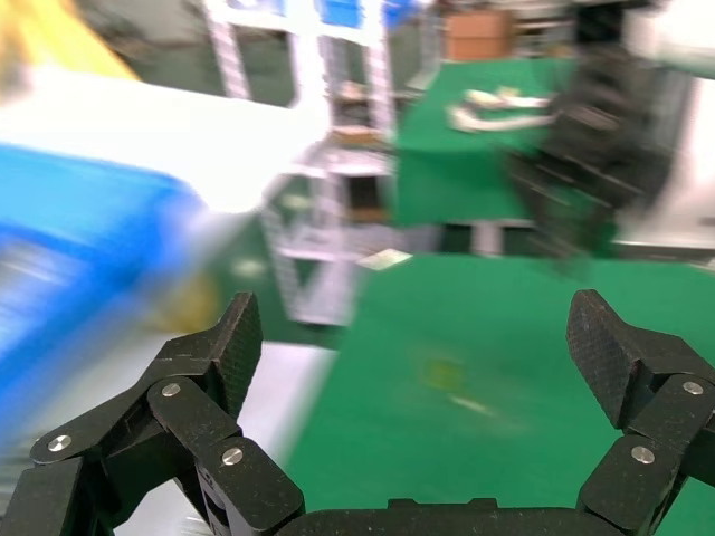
range to the surface at (438, 485) ... 48 centimetres
camera range to the surface at (547, 313) ... 68 centimetres
the surface at (547, 313) to the surface at (572, 478) straight line ... 26 centimetres
the surface at (447, 195) distance from viewpoint ... 139 centimetres
the surface at (572, 478) vs the surface at (439, 108) nearer camera ... The surface at (572, 478)
